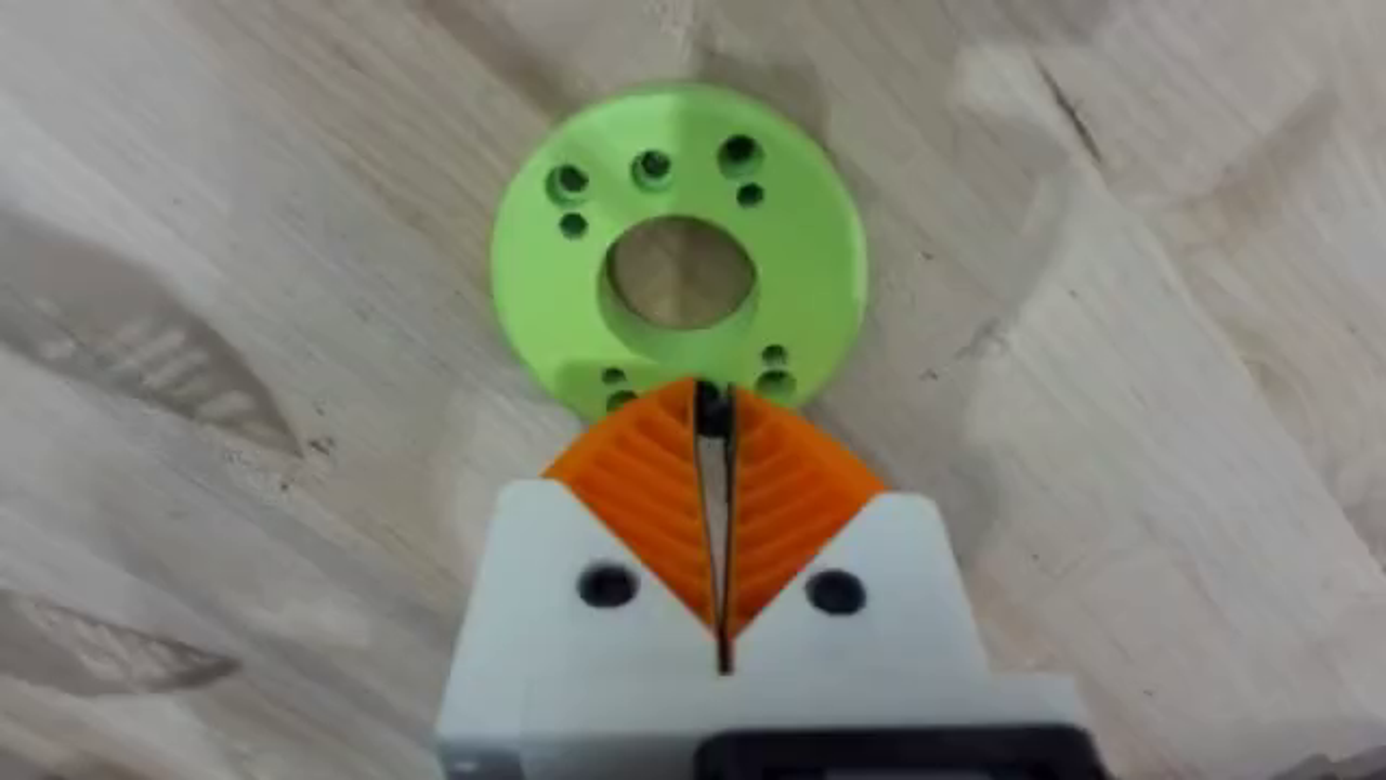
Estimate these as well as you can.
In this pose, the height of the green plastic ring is 0.030 meters.
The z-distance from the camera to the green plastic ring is 0.173 meters.
